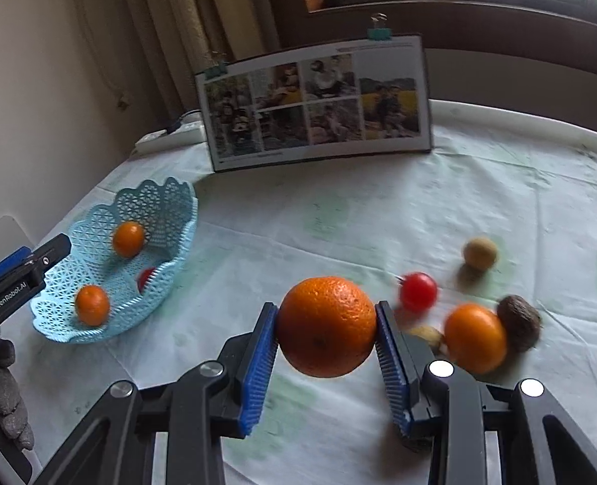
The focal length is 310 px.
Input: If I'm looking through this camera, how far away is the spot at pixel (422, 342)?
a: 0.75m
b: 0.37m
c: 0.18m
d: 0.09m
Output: d
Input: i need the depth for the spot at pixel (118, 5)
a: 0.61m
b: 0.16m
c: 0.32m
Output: a
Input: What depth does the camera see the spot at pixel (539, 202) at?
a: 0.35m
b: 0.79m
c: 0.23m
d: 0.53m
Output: c
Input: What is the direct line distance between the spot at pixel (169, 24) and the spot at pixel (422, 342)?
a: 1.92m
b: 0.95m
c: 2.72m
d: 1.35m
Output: b
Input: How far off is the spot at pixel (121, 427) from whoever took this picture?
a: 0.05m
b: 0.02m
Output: a
